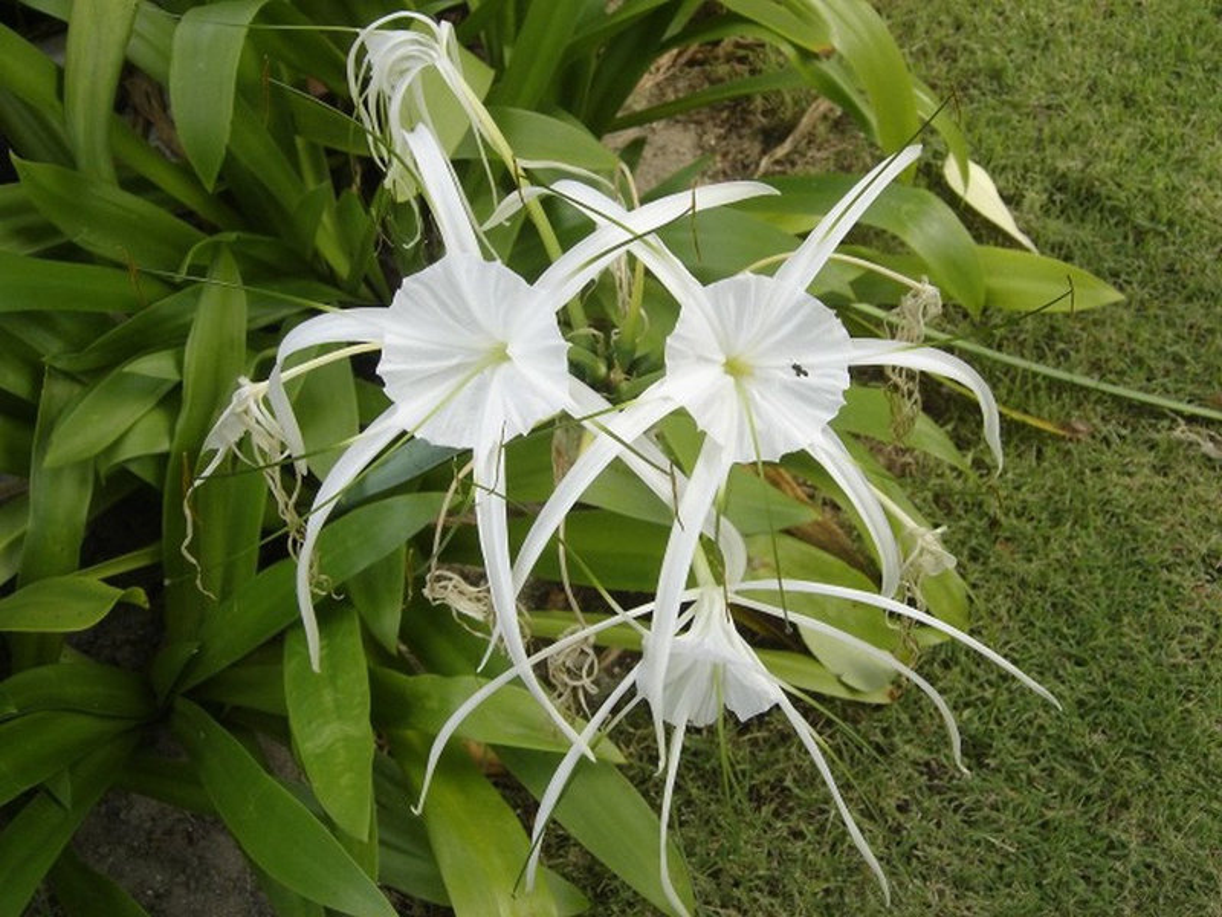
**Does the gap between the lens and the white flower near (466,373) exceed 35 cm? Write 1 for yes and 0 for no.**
1

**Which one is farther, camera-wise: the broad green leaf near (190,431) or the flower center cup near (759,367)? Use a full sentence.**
Of the broad green leaf near (190,431) and the flower center cup near (759,367), the one sitting further away is the broad green leaf.

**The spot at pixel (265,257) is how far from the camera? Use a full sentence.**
Measured from the camera, the spot at pixel (265,257) is 120.0 cm away.

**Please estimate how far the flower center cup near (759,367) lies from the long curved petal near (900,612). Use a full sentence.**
Measured in 3D, the distance from the flower center cup near (759,367) to the long curved petal near (900,612) is 11.8 cm.

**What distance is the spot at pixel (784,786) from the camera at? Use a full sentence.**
The range from the camera to the spot at pixel (784,786) is 127.6 cm.

